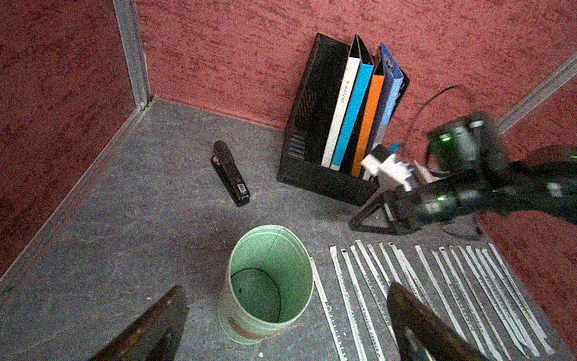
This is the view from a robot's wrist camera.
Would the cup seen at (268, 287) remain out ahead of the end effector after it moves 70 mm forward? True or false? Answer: True
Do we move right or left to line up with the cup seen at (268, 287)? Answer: left
